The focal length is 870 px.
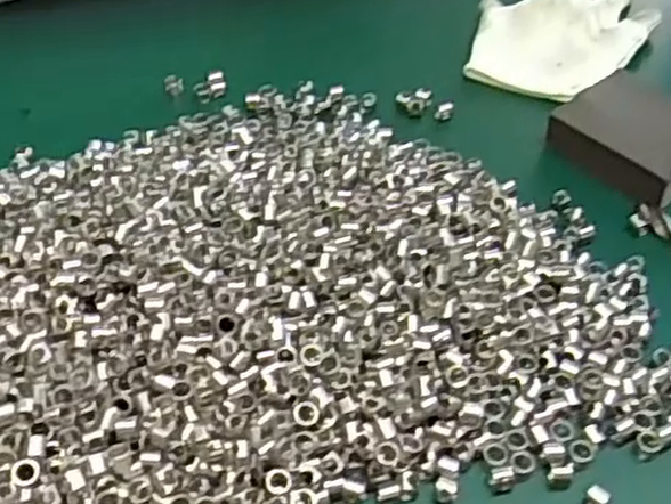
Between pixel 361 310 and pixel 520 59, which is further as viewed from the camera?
pixel 520 59

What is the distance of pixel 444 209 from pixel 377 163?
0.151 feet

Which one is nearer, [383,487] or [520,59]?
[383,487]

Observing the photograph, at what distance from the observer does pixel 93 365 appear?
0.393 meters

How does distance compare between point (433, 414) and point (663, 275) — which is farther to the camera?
point (663, 275)

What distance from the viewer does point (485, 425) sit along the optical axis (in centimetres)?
38.0

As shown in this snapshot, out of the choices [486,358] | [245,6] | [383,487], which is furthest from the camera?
[245,6]

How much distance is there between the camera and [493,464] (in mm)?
369

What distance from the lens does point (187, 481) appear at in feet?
1.200

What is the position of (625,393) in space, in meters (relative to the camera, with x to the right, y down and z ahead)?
(0.132, 0.065, 0.389)

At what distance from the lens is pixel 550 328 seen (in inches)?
16.26

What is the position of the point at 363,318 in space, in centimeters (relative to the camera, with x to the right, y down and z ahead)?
(1.3, 3.1, 40.6)

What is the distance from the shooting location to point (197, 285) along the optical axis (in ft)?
1.376

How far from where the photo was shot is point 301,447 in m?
0.366

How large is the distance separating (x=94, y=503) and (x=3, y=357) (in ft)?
0.251

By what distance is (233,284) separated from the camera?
416mm

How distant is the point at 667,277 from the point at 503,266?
0.301ft

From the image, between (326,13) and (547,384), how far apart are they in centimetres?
35.4

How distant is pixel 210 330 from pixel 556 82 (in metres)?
0.294

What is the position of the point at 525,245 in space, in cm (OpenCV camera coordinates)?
(10.0, -0.3, 45.0)

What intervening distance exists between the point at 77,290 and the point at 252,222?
0.092 meters

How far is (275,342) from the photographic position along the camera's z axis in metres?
0.398

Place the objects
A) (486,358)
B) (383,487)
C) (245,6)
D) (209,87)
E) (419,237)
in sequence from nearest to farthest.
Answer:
1. (383,487)
2. (486,358)
3. (419,237)
4. (209,87)
5. (245,6)
